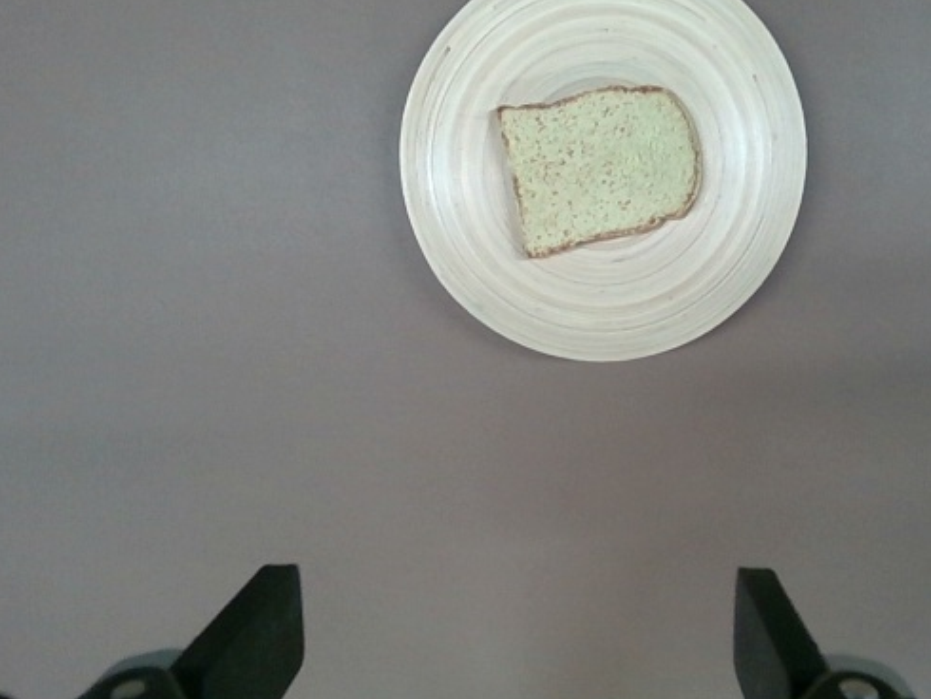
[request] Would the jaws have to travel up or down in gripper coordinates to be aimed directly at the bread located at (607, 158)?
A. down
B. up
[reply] B. up
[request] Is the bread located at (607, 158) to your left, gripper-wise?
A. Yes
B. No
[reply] B. No
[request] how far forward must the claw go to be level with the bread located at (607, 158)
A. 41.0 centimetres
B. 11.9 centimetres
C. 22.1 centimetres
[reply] A. 41.0 centimetres
